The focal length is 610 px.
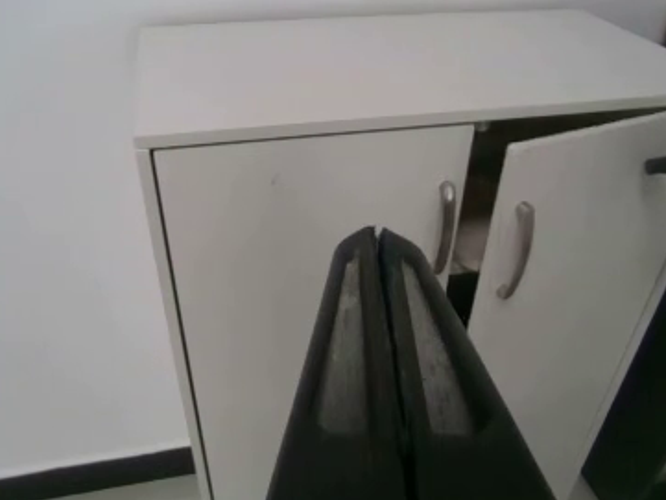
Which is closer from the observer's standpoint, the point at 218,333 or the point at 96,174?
the point at 218,333

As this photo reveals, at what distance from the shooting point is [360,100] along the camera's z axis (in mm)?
458

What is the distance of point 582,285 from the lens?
613mm

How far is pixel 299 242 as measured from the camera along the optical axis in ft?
1.56

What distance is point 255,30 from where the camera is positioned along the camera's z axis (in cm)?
59.0

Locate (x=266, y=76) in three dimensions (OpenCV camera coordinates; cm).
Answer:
(-5.4, -13.9, 49.0)

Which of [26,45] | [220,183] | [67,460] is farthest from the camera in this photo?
[67,460]

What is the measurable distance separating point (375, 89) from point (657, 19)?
472 mm

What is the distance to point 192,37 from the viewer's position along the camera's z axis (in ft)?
1.87

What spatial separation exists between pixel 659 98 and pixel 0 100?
1.978 feet

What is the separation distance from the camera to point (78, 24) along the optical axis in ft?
1.89

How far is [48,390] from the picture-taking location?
0.82 m

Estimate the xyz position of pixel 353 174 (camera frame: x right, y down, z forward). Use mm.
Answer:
(14, -56, 456)

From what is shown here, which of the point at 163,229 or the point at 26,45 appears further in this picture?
the point at 26,45

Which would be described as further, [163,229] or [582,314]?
[582,314]

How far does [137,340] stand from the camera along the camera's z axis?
2.649 feet

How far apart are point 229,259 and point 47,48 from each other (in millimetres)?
302

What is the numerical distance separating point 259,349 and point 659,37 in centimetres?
62.9

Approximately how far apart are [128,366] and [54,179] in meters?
0.30

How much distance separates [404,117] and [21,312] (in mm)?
555

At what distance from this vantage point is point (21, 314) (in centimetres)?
73.6

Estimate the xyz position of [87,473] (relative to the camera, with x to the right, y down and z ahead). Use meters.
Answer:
(-0.383, 0.348, 0.913)

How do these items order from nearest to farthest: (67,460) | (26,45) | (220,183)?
(220,183)
(26,45)
(67,460)
